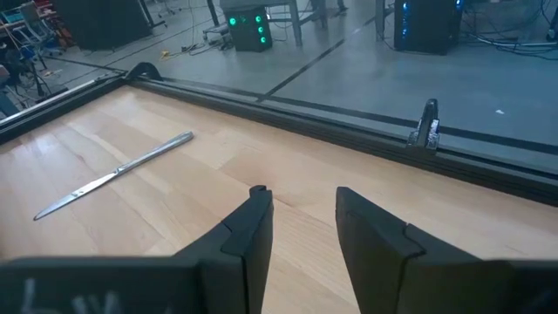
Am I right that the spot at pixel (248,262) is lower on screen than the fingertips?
yes
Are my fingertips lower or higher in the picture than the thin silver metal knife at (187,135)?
lower
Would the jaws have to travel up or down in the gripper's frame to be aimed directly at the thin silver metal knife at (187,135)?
down
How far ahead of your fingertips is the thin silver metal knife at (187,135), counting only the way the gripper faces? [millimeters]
307
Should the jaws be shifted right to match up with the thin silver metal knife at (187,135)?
no
